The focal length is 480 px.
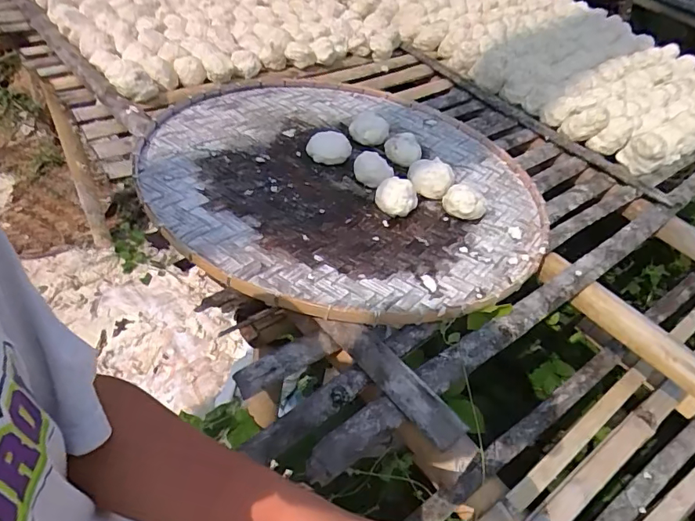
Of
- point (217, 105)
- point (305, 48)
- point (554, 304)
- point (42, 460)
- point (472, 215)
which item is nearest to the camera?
point (42, 460)

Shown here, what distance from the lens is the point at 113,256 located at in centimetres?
182.0

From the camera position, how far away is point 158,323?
165.0 cm

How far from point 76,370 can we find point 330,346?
34.1cm

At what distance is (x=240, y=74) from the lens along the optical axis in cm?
112.5

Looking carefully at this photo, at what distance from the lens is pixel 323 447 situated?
1.741 ft

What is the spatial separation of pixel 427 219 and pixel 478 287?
0.18 m

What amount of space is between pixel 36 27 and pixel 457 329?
1213mm

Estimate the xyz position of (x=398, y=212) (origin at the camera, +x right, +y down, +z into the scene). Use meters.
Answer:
(0.088, -0.083, 0.830)

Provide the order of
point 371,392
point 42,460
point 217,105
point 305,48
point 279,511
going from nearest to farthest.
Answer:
1. point 42,460
2. point 279,511
3. point 371,392
4. point 217,105
5. point 305,48

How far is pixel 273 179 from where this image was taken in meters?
0.86

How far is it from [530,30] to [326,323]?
130.0cm

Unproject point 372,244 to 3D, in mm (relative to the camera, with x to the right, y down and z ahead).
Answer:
(41, -27, 775)

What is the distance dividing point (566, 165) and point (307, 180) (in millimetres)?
605

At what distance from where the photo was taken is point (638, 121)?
1.14 metres

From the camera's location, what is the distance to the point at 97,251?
72.10 inches

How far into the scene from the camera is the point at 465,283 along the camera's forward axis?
0.73 metres

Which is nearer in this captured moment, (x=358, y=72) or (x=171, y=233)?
(x=171, y=233)

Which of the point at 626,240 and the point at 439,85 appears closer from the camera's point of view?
the point at 626,240

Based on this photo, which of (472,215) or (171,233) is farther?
(472,215)

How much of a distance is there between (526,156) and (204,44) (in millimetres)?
800

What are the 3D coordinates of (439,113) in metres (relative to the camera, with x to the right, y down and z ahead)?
(0.218, -0.346, 1.133)

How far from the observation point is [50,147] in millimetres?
2164
